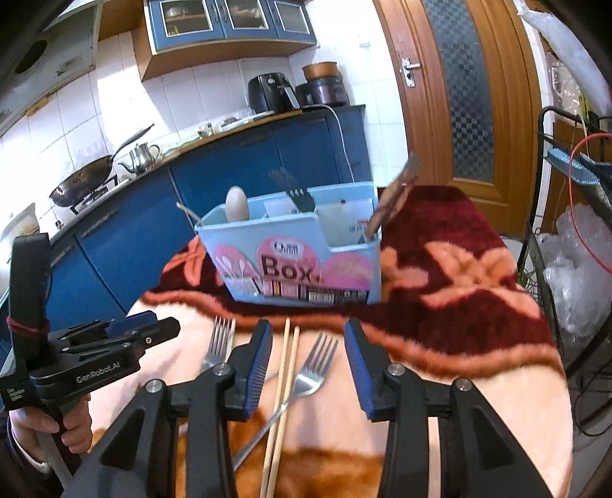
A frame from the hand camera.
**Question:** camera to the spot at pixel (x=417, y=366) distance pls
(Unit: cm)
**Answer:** 16.2

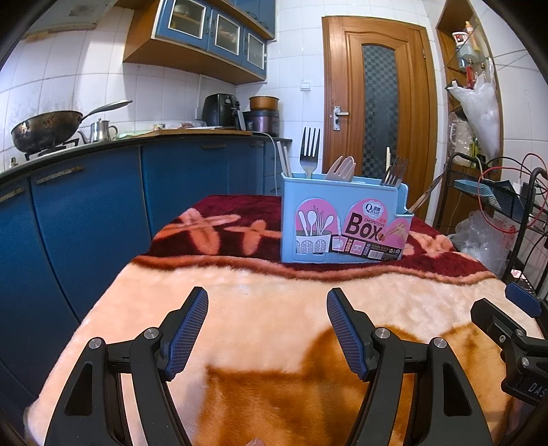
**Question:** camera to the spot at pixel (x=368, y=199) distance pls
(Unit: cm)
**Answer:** 23.1

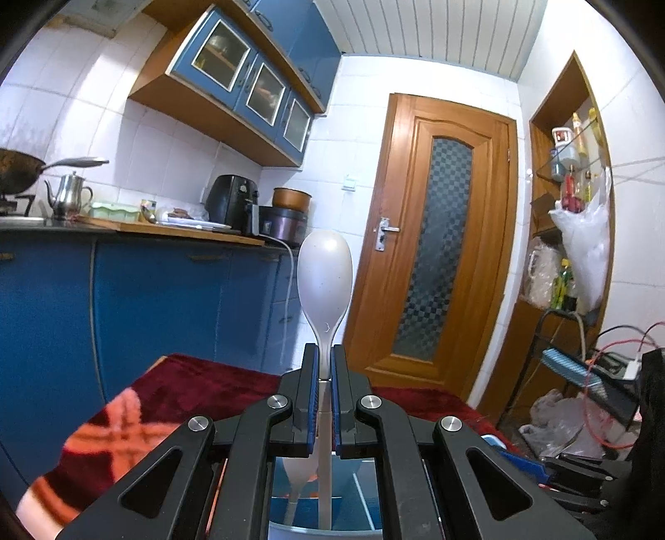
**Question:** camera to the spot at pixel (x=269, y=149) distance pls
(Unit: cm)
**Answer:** 125.5

